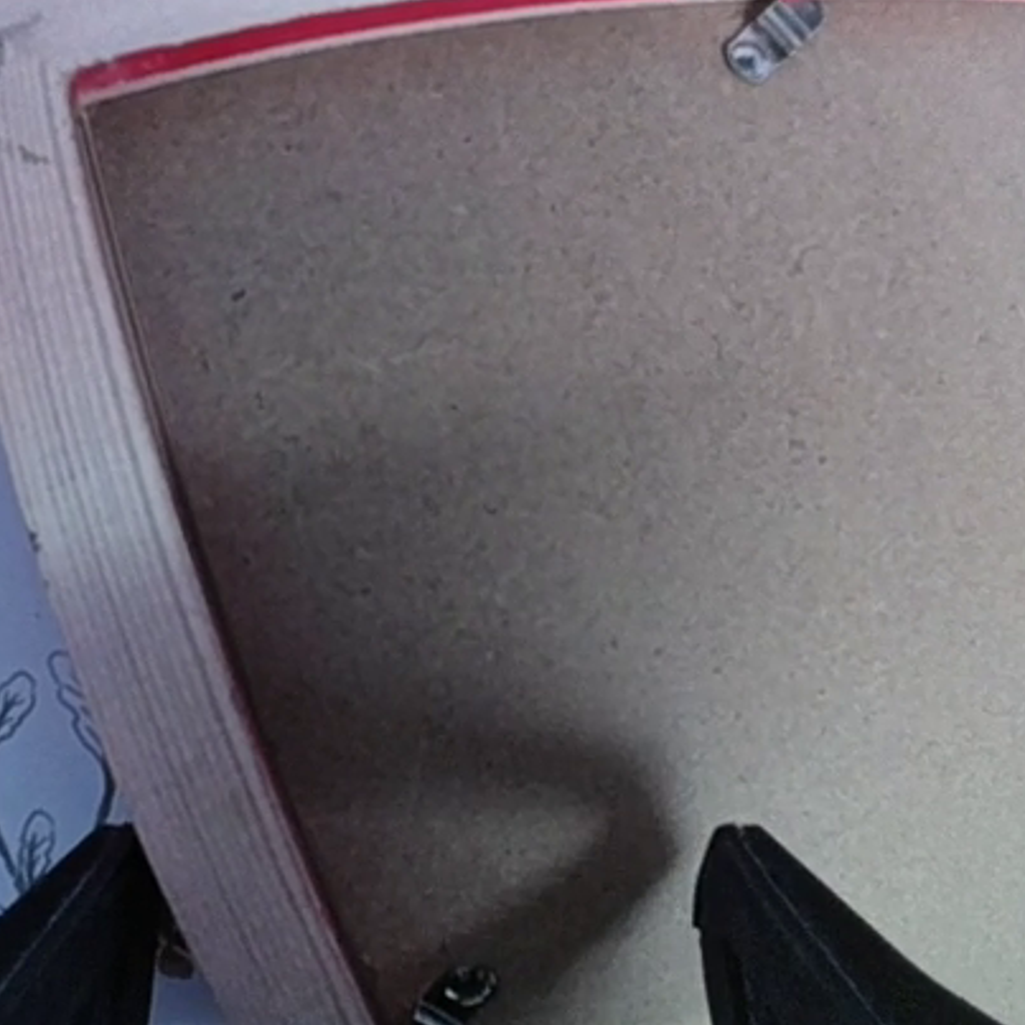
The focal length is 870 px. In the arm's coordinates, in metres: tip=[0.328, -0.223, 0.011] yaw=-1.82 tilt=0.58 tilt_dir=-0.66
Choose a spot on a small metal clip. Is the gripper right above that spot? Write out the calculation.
Small metal clip: pixel (454, 1005)
Spot straight below the gripper: (424, 871)
Error right in the image ≈ 0.003 m
Error up in the image ≈ -0.018 m
Image right, in the arm's axes = (cos(yaw), sin(yaw)) = (cos(-1.82), sin(-1.82)) = (-0.247, -0.969)
Image up, in the arm's axes = (-sin(yaw), cos(yaw)) = (0.969, -0.247)
Move = error right × image right + error up × image up = 0.003 × (-0.247, -0.969) + (-0.018) × (0.969, -0.247) = (-0.018, 0.002) m
New position = tip + move = (0.328, -0.223) + (-0.018, 0.002) = (0.310, -0.221) m
Distance to move = √((-0.018)² + 0.002²) = 0.018 m
Lined up (within 0.02 m)? 0.018 < 0.02, so yes
